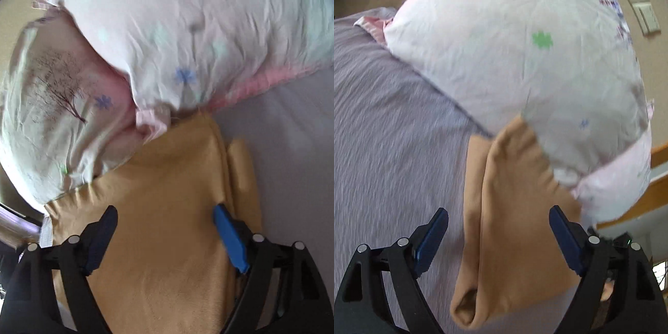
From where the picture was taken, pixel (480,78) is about 15.5 cm away.
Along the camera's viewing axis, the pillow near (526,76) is 15.1 cm out.
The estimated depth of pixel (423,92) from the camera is 14.9 cm.
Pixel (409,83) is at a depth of 13.5 cm.
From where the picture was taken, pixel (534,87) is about 16.2 cm away.
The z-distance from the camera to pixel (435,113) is 15.7 cm.
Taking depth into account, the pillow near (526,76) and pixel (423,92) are 11.5 cm apart.
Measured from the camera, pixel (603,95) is 17.3 cm away.
